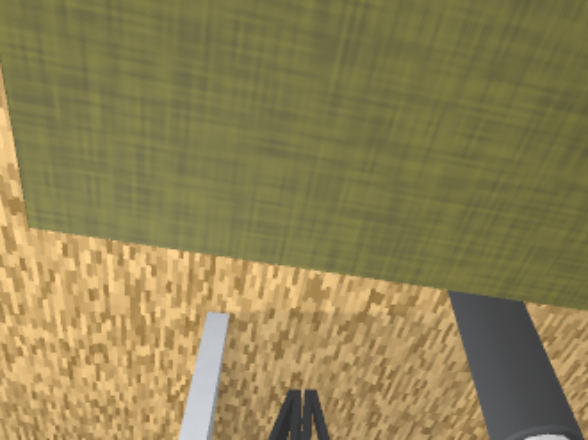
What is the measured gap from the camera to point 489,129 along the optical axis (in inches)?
12.59

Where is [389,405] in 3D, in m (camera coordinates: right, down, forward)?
(0.320, 0.620, 1.696)

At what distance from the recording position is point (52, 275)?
1392 mm

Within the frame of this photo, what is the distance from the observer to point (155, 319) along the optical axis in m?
1.481

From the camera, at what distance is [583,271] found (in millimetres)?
386

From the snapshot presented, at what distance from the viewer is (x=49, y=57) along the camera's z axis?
12.08 inches

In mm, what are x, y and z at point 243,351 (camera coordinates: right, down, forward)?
(-149, 395, 1553)

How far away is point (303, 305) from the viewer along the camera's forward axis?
4.692 ft

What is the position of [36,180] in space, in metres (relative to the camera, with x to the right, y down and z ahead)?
(-0.169, -0.025, 0.356)

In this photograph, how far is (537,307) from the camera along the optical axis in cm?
140.6

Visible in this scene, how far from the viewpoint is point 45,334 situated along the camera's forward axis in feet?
5.018

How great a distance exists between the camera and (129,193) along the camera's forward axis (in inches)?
14.14
